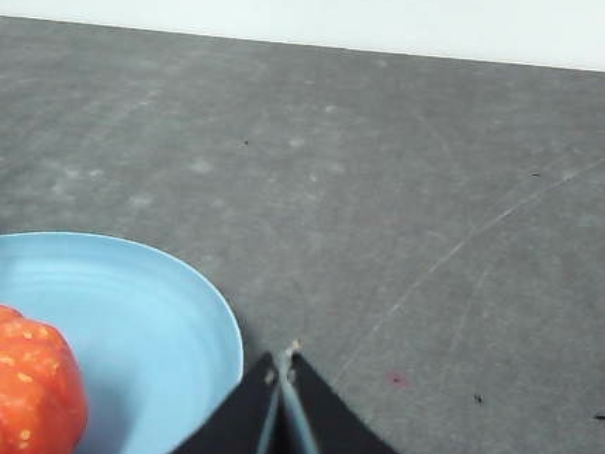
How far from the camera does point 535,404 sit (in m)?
0.289

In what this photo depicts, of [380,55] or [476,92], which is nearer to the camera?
[476,92]

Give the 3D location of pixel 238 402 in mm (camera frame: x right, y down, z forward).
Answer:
(-10, 29, 102)

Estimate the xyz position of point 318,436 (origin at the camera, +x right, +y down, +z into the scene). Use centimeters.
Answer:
(0.2, 3.1, 9.2)

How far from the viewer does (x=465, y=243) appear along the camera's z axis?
398 millimetres

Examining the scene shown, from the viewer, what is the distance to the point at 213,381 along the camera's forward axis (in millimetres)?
278

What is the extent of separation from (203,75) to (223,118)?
113mm

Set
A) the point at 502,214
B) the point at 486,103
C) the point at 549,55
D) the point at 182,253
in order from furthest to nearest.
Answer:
the point at 549,55, the point at 486,103, the point at 502,214, the point at 182,253

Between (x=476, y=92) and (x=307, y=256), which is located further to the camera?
(x=476, y=92)

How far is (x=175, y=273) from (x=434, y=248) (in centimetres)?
16.3

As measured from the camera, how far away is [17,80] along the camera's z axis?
1.969ft

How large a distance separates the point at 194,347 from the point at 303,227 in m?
0.135

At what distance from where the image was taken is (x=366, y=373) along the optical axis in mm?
299

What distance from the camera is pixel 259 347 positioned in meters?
0.311

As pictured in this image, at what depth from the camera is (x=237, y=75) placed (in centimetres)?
64.8

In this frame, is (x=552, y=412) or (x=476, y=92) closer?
(x=552, y=412)

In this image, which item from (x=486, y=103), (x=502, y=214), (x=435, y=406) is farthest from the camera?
(x=486, y=103)

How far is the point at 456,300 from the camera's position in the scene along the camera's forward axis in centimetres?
35.0

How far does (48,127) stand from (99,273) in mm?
233

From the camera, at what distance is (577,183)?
47.6 cm

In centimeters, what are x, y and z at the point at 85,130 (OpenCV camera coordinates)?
(-17.7, -7.9, 51.6)

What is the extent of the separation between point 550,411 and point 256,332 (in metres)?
0.141

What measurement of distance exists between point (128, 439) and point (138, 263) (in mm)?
102
